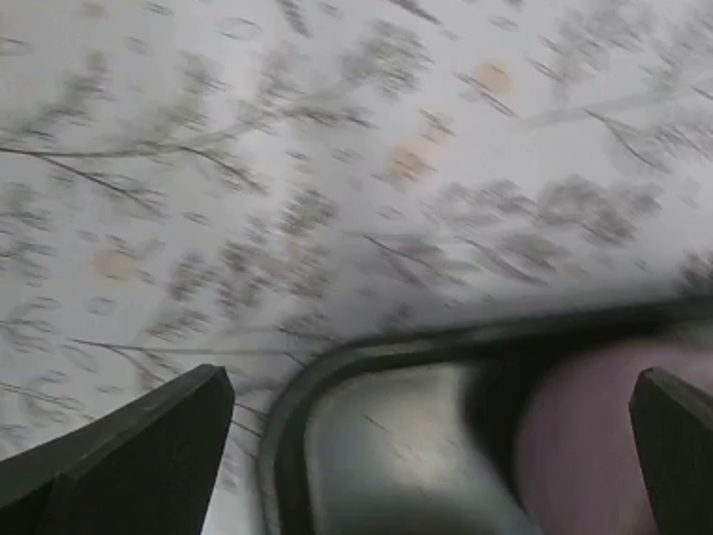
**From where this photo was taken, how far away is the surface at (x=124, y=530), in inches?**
Roughly 4.0 in

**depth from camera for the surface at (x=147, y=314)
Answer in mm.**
Roughly 236 mm

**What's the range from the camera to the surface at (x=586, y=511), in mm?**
Roughly 183 mm

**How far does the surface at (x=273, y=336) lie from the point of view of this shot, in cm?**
Roughly 24.1 cm

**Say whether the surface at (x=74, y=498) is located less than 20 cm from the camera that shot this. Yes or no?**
Yes

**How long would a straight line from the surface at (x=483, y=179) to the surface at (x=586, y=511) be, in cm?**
Roughly 11.4 cm

